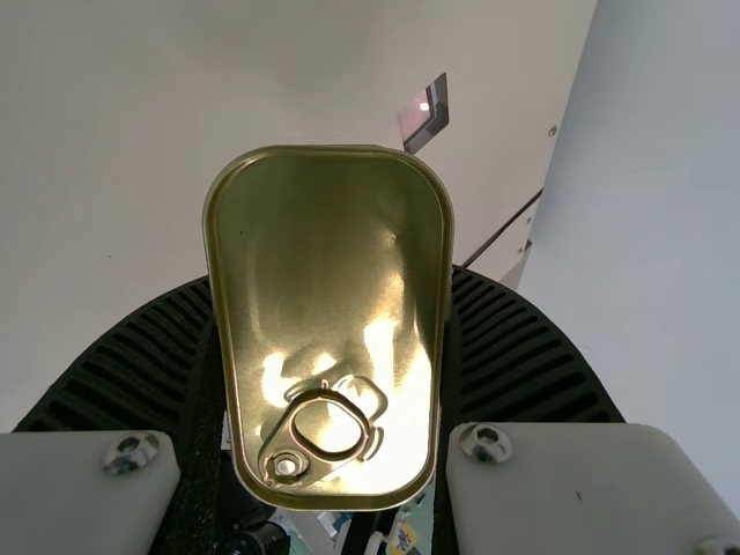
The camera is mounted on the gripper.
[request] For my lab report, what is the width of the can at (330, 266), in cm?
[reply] Approximately 5.2 centimetres.
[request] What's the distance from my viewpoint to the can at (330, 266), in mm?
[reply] Maybe 104 millimetres.
